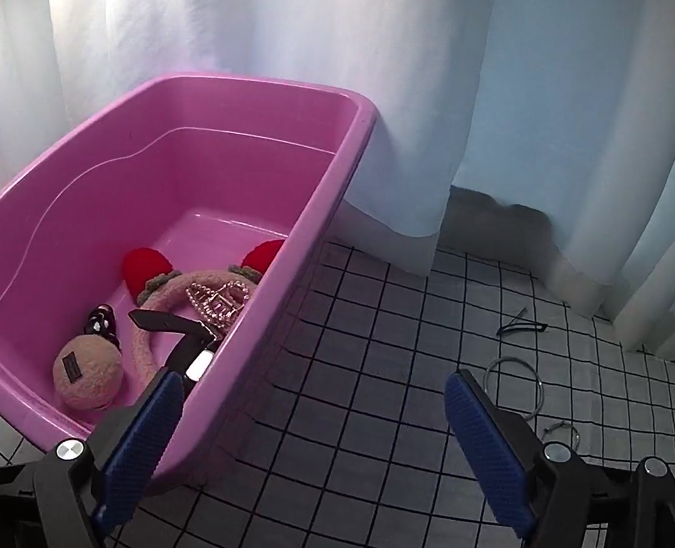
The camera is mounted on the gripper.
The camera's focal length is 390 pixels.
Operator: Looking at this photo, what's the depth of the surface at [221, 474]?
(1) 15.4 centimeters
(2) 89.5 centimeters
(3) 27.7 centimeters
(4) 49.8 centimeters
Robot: (3)
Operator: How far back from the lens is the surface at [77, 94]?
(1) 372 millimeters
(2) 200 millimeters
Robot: (1)
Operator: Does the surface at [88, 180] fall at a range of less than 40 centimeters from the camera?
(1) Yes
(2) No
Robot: (1)
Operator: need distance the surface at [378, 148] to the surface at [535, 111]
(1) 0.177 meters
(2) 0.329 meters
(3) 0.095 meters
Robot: (1)
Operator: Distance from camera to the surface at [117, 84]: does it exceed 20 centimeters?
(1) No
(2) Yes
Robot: (2)
